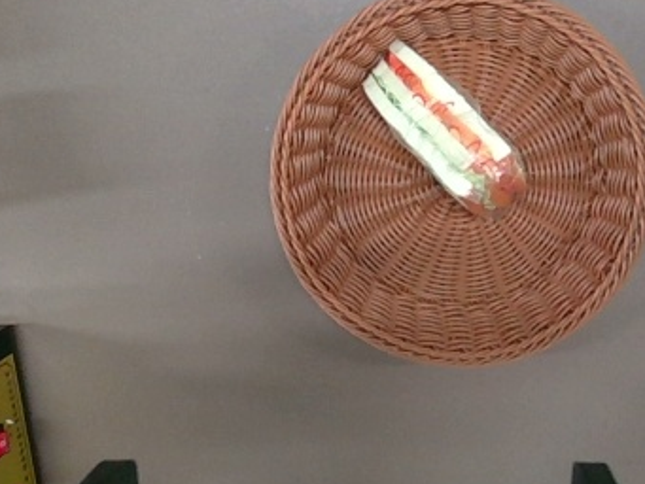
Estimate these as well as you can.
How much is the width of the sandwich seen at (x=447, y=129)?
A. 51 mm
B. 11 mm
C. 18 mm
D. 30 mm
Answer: A
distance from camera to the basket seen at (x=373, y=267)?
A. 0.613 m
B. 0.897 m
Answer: A
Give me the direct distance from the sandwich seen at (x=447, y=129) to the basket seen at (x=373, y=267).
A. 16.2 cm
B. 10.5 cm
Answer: A
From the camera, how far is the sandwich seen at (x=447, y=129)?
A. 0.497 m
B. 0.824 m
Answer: A
